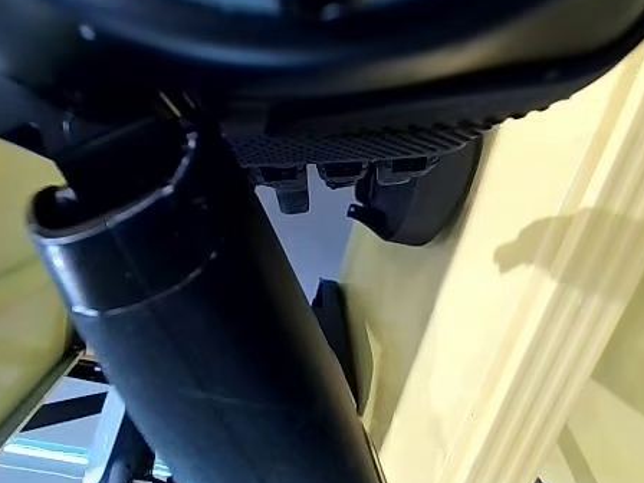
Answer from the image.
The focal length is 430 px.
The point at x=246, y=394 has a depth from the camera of 6.7 centimetres.
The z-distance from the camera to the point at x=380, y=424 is 40.3 centimetres.
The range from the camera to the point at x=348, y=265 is 67.4 centimetres.
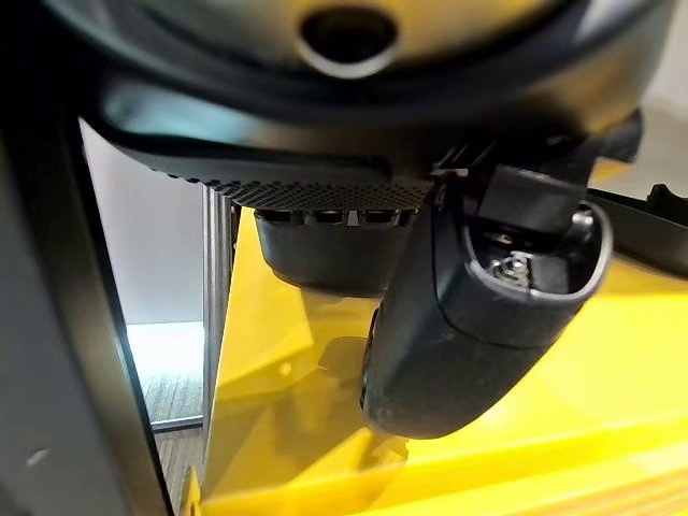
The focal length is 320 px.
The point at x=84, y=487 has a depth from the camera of 6.3 centimetres.
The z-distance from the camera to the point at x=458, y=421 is 7.9 centimetres.
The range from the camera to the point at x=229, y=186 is 7.3 centimetres.
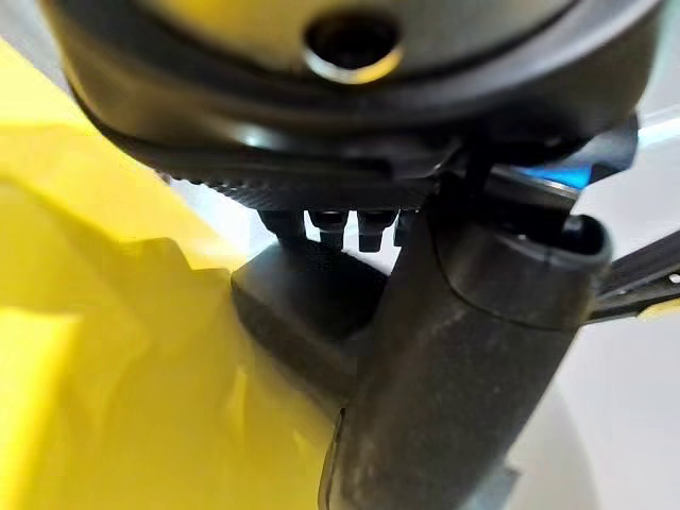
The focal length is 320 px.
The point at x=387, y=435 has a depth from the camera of 7.0 centimetres.
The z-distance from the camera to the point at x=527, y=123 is 4.5 centimetres.
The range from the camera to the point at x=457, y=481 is 6.8 centimetres.
